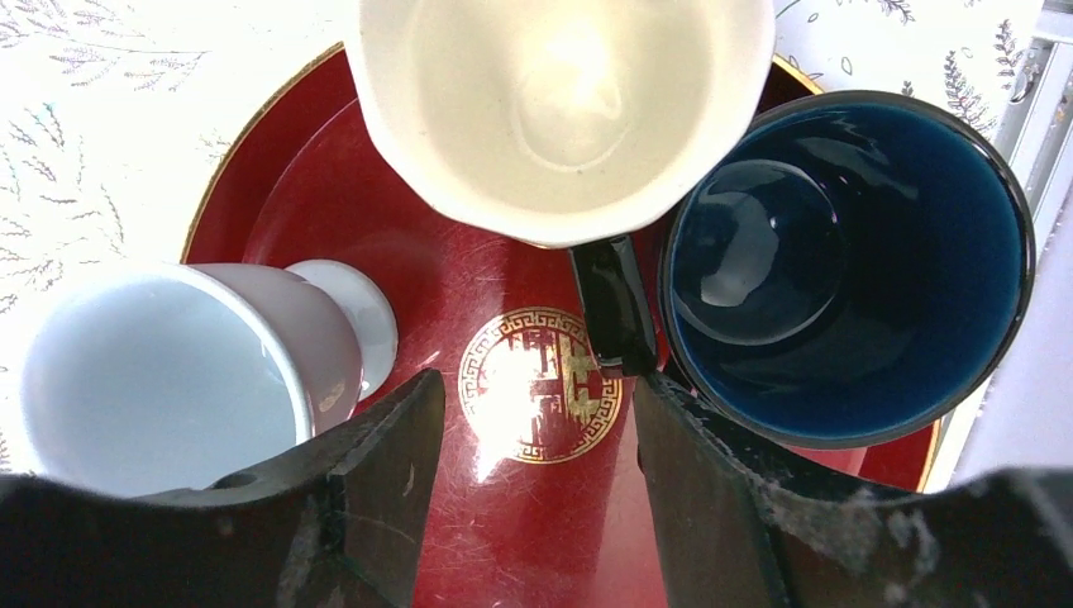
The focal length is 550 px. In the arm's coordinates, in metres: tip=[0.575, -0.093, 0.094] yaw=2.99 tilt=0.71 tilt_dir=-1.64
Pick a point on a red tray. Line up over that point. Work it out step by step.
Red tray: pixel (538, 535)
Going straight down, the gripper lands at: (555, 323)
Error right in the picture ≈ -0.008 m
Error up in the picture ≈ -0.096 m
Picture right, in the arm's axes = (cos(yaw), sin(yaw)) = (cos(2.99), sin(2.99)) = (-0.989, 0.151)
Picture up, in the arm's axes = (-sin(yaw), cos(yaw)) = (-0.151, -0.989)
Move = error right × picture right + error up × picture up = -0.008 × (-0.989, 0.151) + (-0.096) × (-0.151, -0.989) = (0.022, 0.094) m
Goal = tip + move = (0.575, -0.093) + (0.022, 0.094) = (0.597, 0.001) m
Distance to move = √(0.022² + 0.094²) = 0.097 m
Lined up before the move (within 0.02 m)? 0.097 ≥ 0.02, so no
